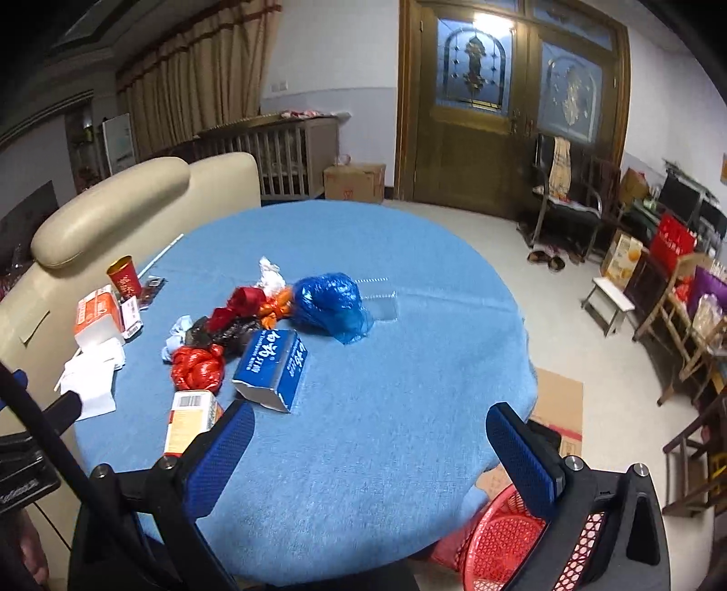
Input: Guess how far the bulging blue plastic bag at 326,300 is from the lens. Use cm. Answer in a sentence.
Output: Relative to the camera, the bulging blue plastic bag at 326,300 sits at a depth of 34 centimeters.
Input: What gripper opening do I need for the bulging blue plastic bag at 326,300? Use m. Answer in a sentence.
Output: The estimated width of the bulging blue plastic bag at 326,300 is 0.07 meters.
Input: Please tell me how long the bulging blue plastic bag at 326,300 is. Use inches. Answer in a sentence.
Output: The length of the bulging blue plastic bag at 326,300 is about 5 inches.
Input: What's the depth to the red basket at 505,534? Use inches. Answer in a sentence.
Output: The range from the camera to the red basket at 505,534 is 10 inches.
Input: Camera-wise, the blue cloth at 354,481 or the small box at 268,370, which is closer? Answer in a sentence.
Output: Between the blue cloth at 354,481 and the small box at 268,370, the one more in the foreground is the blue cloth.
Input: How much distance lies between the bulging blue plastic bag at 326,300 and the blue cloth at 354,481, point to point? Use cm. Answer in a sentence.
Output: Measured point to point, the bulging blue plastic bag at 326,300 and the blue cloth at 354,481 are 21 centimeters apart.
